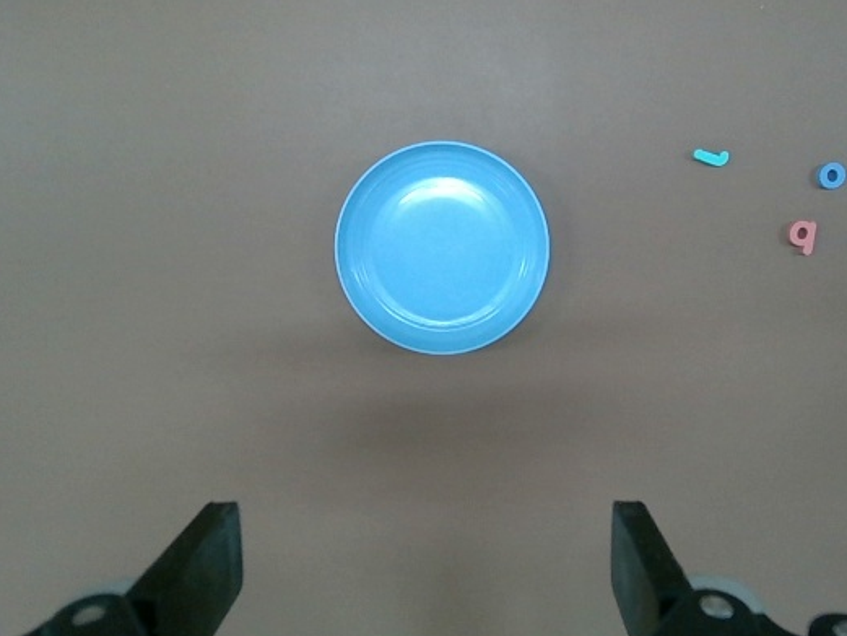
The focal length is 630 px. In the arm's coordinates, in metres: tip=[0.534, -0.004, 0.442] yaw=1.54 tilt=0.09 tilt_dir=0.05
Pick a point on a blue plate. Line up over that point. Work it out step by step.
Blue plate: pixel (443, 236)
Going straight down, the gripper lands at: (454, 261)
Offset right in the picture ≈ -0.011 m
Offset up in the picture ≈ 0.025 m
Picture right, in the arm's axes = (cos(yaw), sin(yaw)) = (cos(1.54), sin(1.54)) = (0.031, 1.000)
Picture up, in the arm's axes = (-sin(yaw), cos(yaw)) = (-1.000, 0.031)
Move = offset right × picture right + offset up × picture up = -0.011 × (0.031, 1.000) + 0.025 × (-1.000, 0.031) = (-0.025, -0.010) m
Goal = tip + move = (0.534, -0.004) + (-0.025, -0.010) = (0.509, -0.014) m
Length of the move = √((-0.025)² + (-0.010)²) = 0.027 m
Lined up already (within 0.02 m)? 0.027 ≥ 0.02, so no
